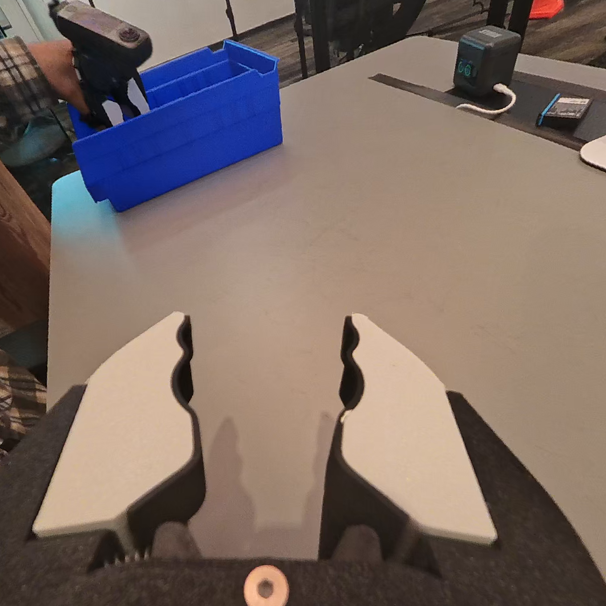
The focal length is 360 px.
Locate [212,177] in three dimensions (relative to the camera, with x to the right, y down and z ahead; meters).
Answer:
(-0.135, -0.177, 0.533)

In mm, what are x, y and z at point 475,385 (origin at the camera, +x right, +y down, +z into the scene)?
(114, 58, 249)

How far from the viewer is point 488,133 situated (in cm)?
48.3

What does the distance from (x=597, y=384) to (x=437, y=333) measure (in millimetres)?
97

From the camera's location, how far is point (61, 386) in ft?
0.975

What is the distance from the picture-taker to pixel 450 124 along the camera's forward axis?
0.514 metres

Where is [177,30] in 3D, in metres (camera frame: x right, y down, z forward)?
(-1.440, -3.006, 4.282)

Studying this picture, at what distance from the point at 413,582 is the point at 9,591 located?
2.28 inches

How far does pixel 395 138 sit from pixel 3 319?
2.793ft

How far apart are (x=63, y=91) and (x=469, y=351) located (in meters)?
0.595

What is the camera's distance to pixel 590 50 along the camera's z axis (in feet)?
8.276

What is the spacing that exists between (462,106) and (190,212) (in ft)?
1.276

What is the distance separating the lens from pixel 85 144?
1.415ft

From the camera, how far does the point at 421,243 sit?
1.182 ft

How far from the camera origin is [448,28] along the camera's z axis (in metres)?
3.416

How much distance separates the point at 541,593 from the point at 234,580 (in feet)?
0.148

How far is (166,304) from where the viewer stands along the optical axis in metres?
0.354

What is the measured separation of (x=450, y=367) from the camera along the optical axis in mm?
262
